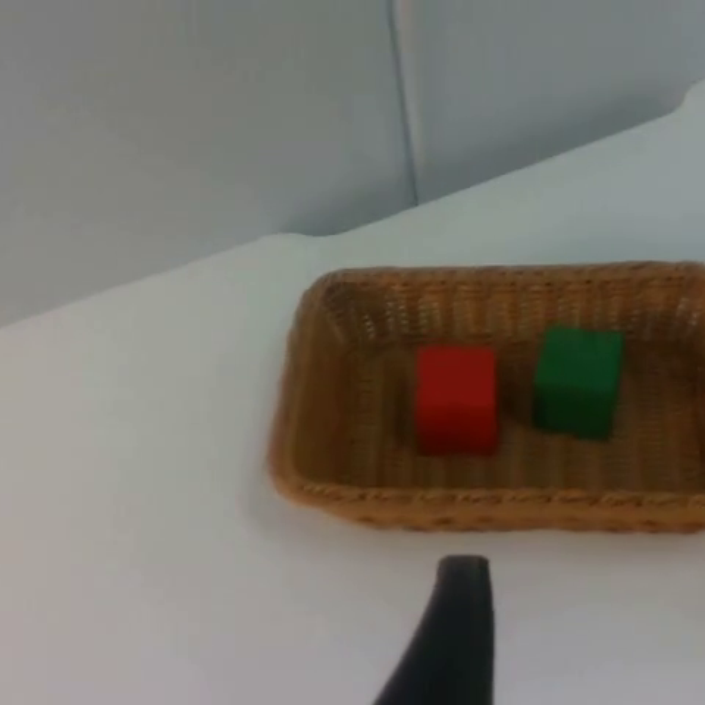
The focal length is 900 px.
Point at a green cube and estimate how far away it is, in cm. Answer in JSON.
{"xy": [577, 370], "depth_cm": 54.3}
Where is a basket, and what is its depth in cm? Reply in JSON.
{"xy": [698, 454], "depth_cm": 56.0}
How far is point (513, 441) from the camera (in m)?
0.575
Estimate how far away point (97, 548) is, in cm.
55.8
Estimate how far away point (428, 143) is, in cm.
76.0
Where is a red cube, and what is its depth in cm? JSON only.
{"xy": [457, 389], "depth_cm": 53.9}
